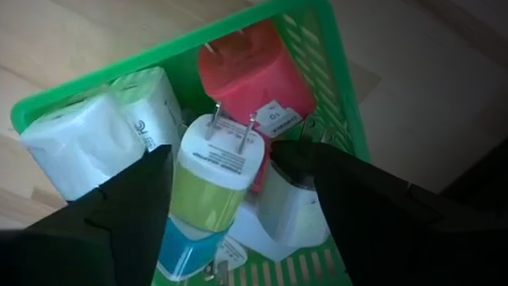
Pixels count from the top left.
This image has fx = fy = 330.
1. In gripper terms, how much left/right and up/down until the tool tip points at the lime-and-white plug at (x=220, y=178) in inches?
Left: 0.4 in, down: 0.4 in
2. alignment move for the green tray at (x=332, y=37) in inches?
Right: 0.9 in, up: 1.6 in
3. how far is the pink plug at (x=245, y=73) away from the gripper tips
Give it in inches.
1.2 in
